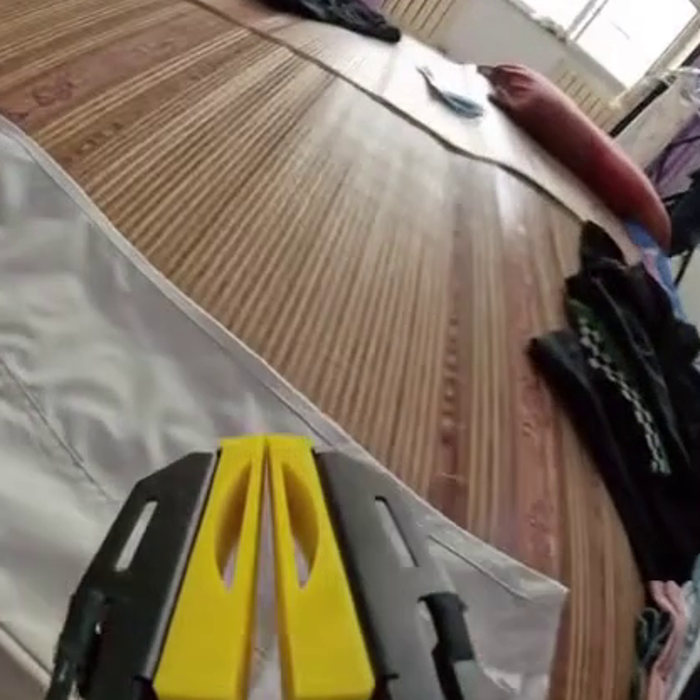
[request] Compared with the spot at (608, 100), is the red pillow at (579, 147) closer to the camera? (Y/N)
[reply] Y.
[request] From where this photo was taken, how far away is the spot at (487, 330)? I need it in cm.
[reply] 53.7 cm.
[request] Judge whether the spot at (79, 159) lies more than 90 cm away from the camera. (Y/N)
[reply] N.
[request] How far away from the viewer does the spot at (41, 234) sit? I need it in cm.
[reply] 31.3 cm.
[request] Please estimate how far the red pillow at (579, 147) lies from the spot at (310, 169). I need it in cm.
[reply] 107.1 cm.
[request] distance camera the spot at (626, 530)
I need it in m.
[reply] 0.476 m.
